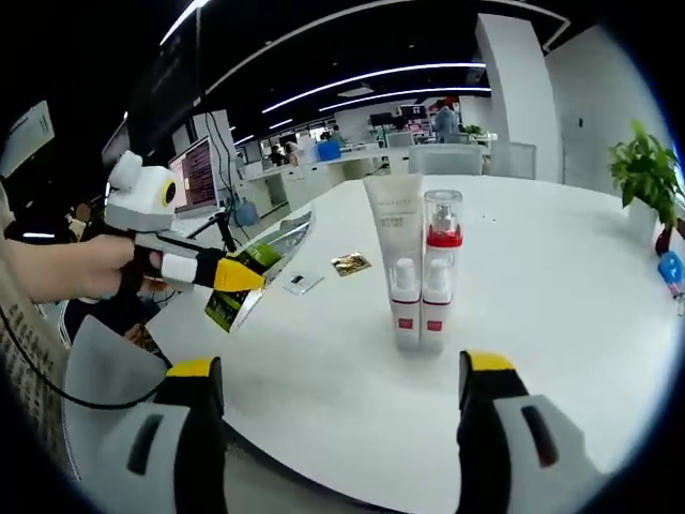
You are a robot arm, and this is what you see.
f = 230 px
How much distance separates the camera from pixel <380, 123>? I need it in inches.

168.3 in.

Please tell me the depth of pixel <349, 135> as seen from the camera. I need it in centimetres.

524.8 cm.

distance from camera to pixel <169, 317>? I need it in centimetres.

39.8 cm.

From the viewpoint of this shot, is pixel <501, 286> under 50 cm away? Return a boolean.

True

